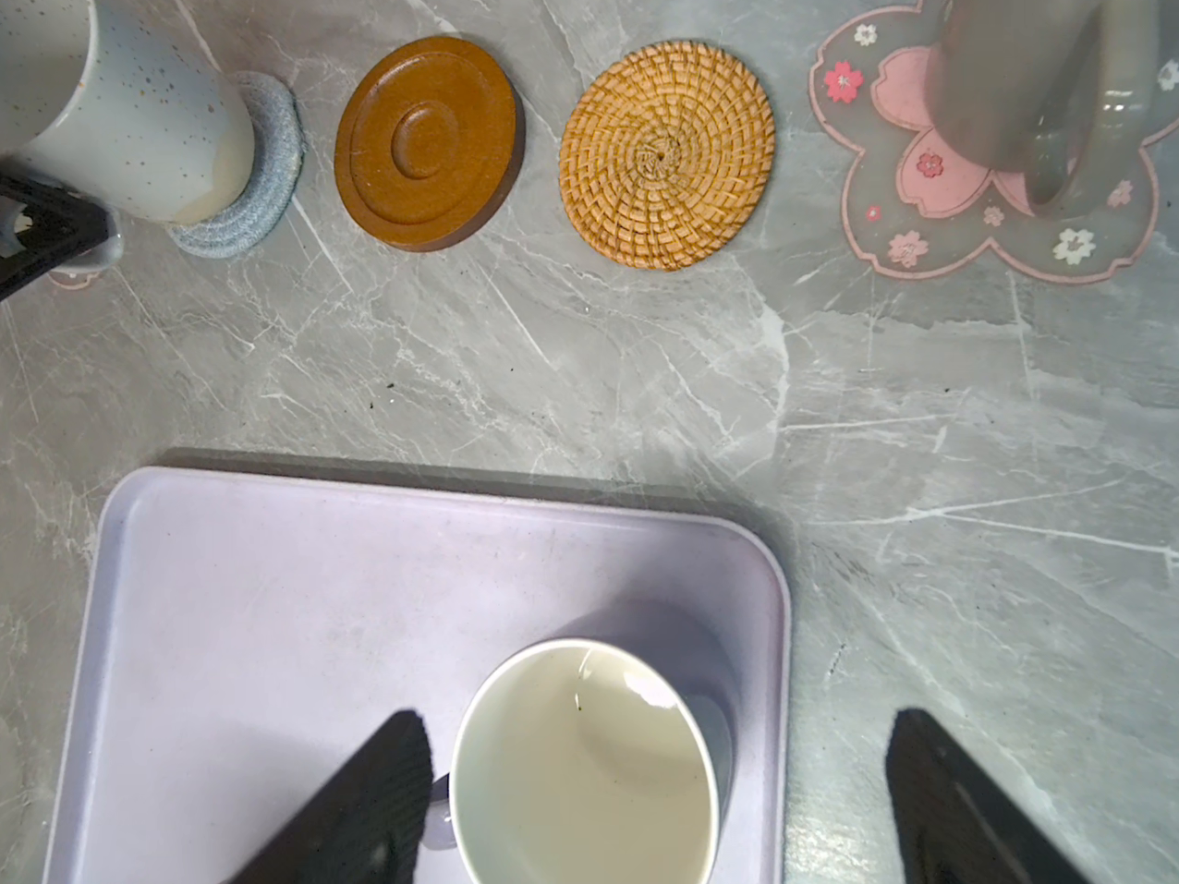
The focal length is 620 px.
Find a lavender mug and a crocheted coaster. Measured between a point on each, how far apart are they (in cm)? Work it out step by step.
Lavender mug: at (589, 799), depth ≈ 24.7 cm
Crocheted coaster: at (265, 175), depth ≈ 35.9 cm
Offset across the image ≈ 33.2 cm
Depth offset = 35.9 − 24.7 = 11.2 cm
Straight-line distance = √(offset across the image² + depth offset²) = √(33.2² + 11.2²) = 35.0 cm
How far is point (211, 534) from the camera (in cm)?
34.2
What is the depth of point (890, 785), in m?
0.095
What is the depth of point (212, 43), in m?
0.394
